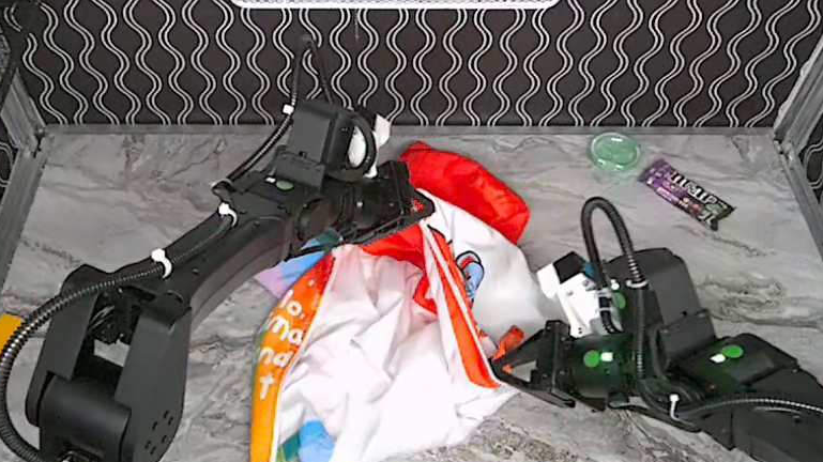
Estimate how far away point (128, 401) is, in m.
0.531
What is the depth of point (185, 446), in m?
0.920
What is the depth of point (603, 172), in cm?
116.6
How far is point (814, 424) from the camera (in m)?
0.539
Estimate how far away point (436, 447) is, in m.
0.908
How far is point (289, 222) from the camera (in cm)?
69.9
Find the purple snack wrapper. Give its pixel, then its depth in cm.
(659, 174), 115.0 cm
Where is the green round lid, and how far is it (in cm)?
(619, 157), 117.8 cm
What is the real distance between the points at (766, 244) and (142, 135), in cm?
91.2
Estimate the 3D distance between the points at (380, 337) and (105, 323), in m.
0.413
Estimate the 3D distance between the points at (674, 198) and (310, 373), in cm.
57.6
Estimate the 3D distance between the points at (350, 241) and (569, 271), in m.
0.241
